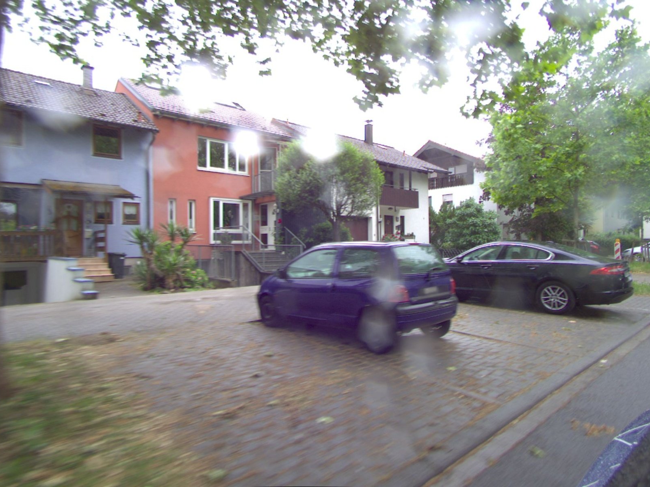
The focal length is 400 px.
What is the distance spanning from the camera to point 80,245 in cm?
1477

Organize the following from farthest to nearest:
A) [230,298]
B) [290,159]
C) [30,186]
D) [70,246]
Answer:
1. [290,159]
2. [70,246]
3. [30,186]
4. [230,298]

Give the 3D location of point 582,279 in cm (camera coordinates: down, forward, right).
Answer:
(68, 812, 497)

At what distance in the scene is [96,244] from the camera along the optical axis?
49.2ft

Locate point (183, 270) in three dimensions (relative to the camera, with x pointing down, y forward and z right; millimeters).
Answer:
(845, 12980, -4662)

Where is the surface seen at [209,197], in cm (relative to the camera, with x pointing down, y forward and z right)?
(-204, 1821, -533)

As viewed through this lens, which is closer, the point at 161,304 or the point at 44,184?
the point at 161,304

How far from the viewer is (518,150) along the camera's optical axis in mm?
12003

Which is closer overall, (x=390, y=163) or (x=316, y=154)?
(x=316, y=154)

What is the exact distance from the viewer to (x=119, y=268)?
47.1ft

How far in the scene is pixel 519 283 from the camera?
8.85 meters

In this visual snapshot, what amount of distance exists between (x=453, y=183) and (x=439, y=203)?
10.2 feet

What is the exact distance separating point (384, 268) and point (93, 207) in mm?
13793

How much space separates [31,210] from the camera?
1482 centimetres

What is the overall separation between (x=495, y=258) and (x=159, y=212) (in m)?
13.2

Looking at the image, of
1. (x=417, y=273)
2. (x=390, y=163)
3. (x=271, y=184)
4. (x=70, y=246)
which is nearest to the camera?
(x=417, y=273)

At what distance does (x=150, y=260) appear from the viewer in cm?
1145

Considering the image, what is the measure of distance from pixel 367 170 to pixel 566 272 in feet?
33.1

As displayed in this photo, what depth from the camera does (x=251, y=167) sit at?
64.9 feet

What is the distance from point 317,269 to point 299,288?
488mm

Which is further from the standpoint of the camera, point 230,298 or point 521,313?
point 230,298

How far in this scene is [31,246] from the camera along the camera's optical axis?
13.1 m

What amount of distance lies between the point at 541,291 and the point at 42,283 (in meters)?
16.0
